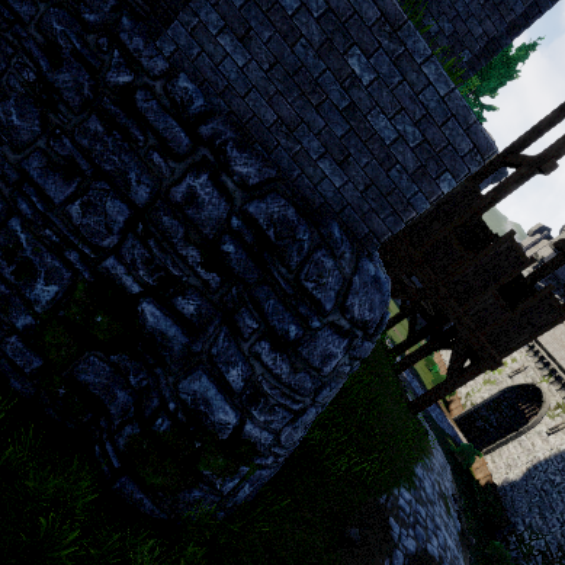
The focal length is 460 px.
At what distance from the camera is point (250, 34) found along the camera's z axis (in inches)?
217

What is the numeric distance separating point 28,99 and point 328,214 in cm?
377

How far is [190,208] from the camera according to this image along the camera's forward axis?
5794mm

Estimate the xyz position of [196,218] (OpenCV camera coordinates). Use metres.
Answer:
(-1.04, -0.74, 5.79)

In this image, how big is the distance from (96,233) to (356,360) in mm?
3749

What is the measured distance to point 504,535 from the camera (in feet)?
77.6

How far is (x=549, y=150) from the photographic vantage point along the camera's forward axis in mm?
11344

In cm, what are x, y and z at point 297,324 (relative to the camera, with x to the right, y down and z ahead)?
(18, 54, 568)

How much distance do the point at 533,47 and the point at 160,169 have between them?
3414cm

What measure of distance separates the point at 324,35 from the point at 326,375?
3.95m

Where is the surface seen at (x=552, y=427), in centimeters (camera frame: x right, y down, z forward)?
(1657, 897, 2725)

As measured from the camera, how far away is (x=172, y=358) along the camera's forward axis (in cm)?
607

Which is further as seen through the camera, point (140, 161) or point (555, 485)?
point (555, 485)

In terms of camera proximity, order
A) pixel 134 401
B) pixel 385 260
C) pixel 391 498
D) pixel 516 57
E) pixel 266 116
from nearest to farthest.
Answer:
pixel 266 116 < pixel 134 401 < pixel 391 498 < pixel 385 260 < pixel 516 57

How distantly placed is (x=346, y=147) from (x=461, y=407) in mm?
34233

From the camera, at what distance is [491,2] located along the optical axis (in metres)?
9.12

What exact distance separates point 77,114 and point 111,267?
181 centimetres

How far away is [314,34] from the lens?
5.41 meters

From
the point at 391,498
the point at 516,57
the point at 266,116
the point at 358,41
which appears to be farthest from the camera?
the point at 516,57

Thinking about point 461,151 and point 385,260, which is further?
point 385,260

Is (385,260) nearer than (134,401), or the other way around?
(134,401)

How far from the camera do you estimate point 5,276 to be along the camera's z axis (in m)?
5.99

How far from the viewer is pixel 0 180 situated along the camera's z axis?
19.4ft
